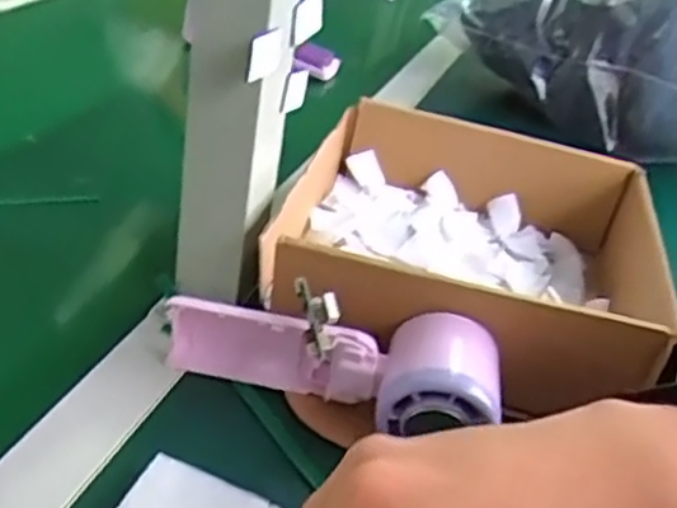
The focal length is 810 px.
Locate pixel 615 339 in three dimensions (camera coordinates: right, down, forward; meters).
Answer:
(0.132, 0.041, 0.393)

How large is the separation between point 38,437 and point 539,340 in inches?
9.53

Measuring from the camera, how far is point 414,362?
0.374 metres

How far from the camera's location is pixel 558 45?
735 millimetres

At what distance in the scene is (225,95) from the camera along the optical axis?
1.284 feet

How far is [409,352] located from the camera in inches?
15.12

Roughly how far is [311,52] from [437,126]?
0.261 meters

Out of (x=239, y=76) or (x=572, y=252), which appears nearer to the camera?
(x=239, y=76)

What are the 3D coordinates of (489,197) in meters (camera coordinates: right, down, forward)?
(0.110, -0.041, 0.594)

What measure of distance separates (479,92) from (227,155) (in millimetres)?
472

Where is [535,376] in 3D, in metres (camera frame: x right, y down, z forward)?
(0.099, 0.062, 0.411)

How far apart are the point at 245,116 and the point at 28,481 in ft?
0.642

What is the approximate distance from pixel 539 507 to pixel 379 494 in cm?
4.4

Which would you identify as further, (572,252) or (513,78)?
(513,78)

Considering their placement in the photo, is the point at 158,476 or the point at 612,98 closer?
the point at 158,476

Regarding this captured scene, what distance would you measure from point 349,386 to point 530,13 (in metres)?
0.490

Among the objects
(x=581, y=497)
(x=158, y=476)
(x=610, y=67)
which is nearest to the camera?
(x=581, y=497)

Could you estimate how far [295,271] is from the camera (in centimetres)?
40.8

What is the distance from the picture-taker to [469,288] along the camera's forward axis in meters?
0.392

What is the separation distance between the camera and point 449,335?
387 mm

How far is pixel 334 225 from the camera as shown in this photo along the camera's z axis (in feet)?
1.653

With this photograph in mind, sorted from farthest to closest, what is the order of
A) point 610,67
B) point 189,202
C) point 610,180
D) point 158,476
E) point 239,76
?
1. point 610,67
2. point 610,180
3. point 189,202
4. point 239,76
5. point 158,476

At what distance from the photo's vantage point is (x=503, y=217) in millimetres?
569
